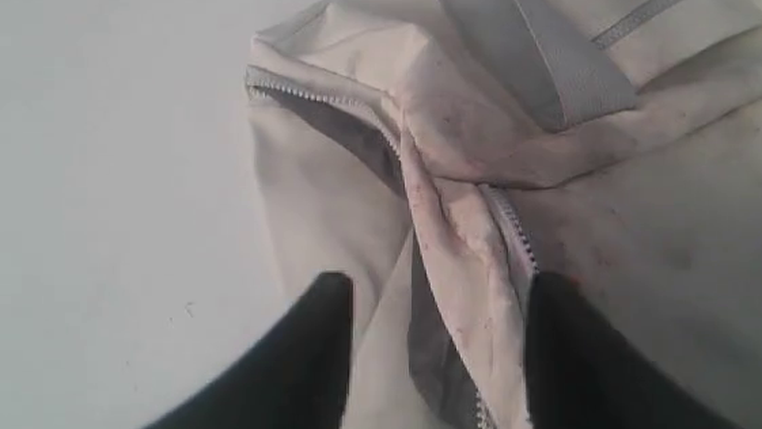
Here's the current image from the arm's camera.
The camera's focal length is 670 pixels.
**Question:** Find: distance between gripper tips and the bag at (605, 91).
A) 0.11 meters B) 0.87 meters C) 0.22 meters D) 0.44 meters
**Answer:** C) 0.22 meters

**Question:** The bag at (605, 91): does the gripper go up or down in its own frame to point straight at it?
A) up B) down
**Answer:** B) down

